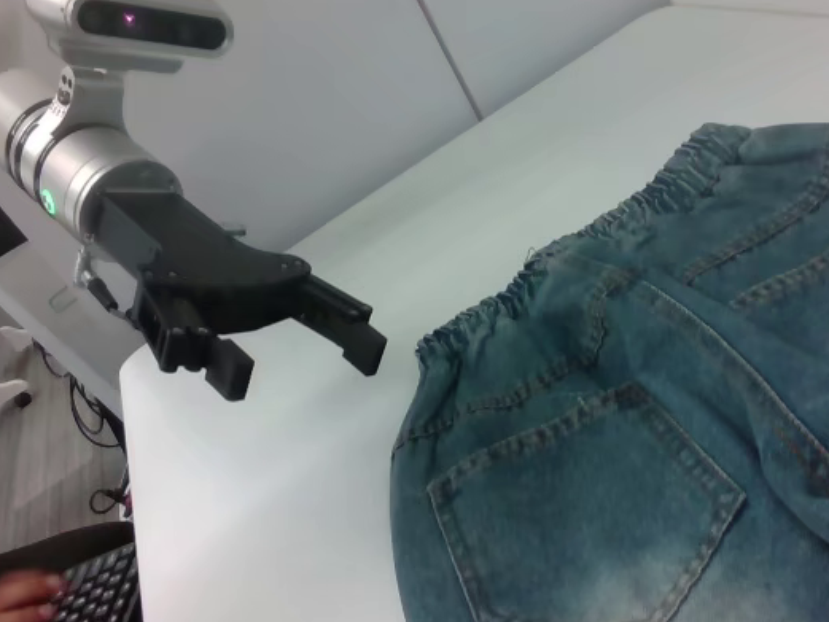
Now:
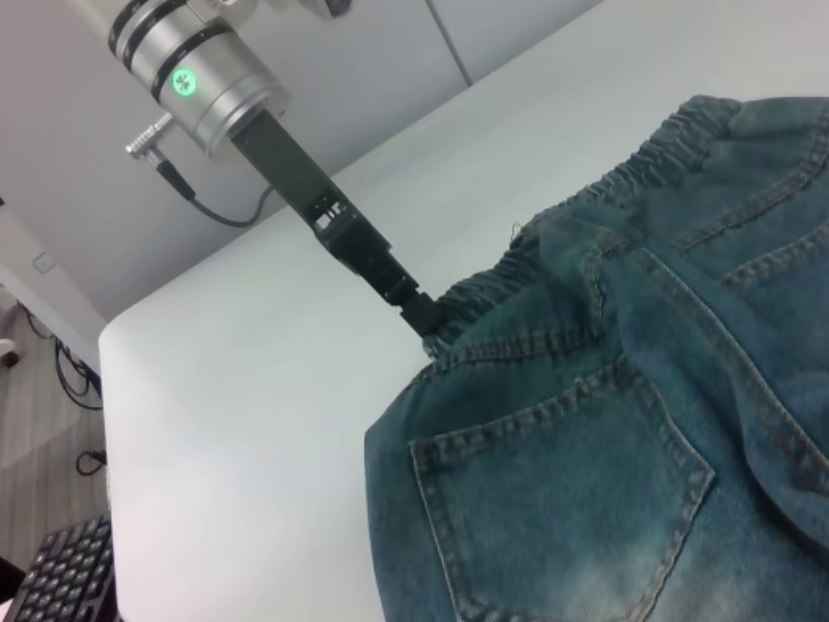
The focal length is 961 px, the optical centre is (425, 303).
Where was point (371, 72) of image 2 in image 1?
[386, 107]
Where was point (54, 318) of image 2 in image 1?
[70, 357]
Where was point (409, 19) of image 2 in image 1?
[423, 56]
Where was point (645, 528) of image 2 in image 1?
[664, 539]
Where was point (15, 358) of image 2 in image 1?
[27, 398]
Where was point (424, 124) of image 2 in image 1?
[437, 158]
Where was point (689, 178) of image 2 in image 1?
[701, 203]
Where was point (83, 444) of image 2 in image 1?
[96, 482]
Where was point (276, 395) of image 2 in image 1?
[295, 419]
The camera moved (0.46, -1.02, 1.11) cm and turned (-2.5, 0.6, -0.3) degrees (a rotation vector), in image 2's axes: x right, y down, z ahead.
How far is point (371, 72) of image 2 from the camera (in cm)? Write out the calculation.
Same point in image 1: (386, 107)
Lens distortion: small
Without the rotation = (386, 107) rotated by (2.5, -0.6, 0.3) degrees = (377, 63)
Shift in y = 63 - 72 = -9 px, too small to triangulate
Estimated depth: about 82.3 cm
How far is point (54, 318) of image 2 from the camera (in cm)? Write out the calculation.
Same point in image 1: (70, 357)
Lens distortion: small
Without the rotation = (70, 357) rotated by (2.5, -0.6, 0.3) degrees = (59, 313)
Shift in x = 59 - 54 = 5 px, too small to triangulate
Estimated depth: about 164.6 cm
